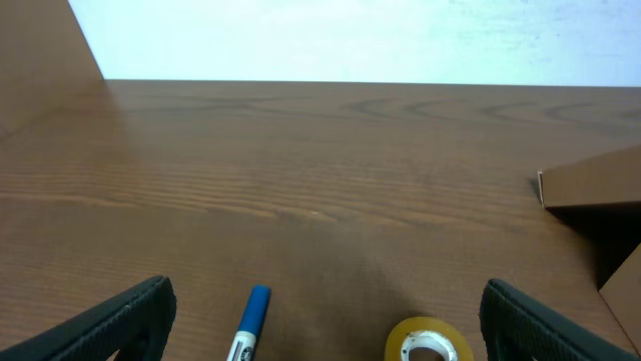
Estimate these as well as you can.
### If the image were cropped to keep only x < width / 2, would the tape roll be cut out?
Yes

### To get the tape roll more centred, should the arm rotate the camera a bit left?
No

